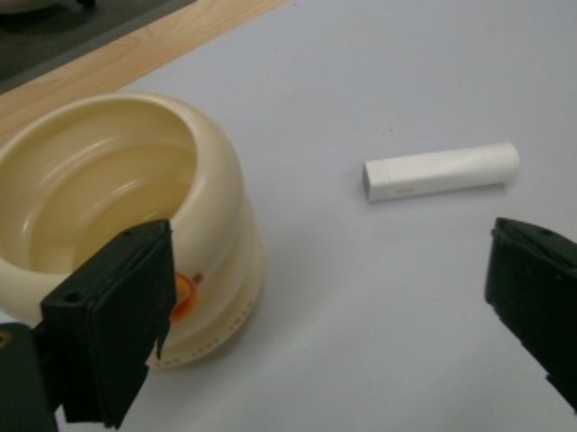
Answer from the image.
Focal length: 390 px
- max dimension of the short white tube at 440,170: 9 centimeters
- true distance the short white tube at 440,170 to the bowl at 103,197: 18 centimeters
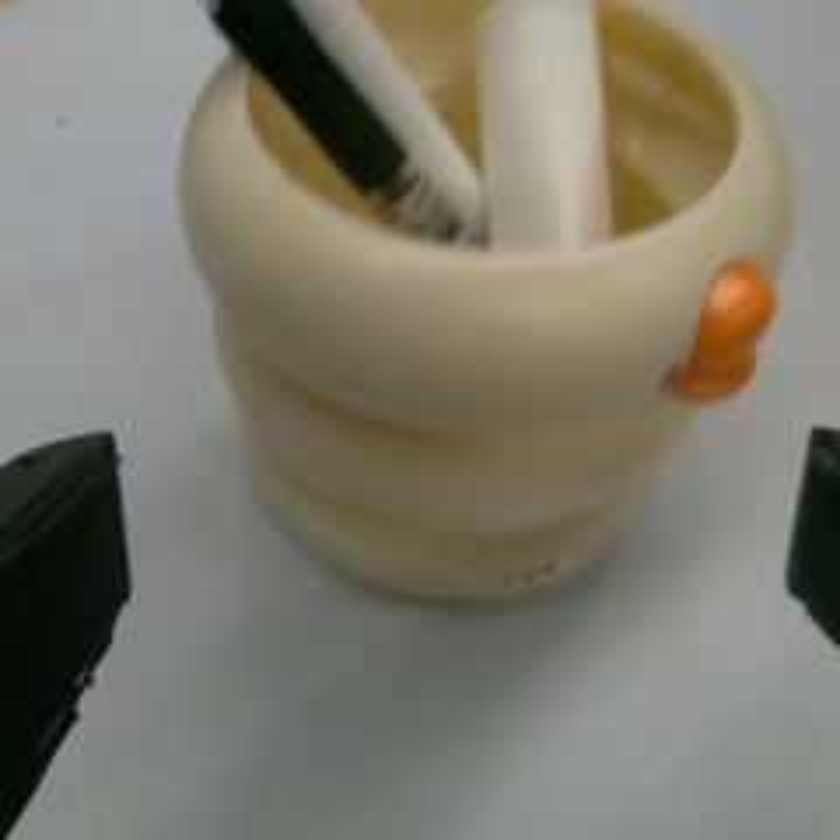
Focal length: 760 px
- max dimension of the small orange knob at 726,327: 2 centimeters
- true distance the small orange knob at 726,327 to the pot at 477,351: 4 centimeters
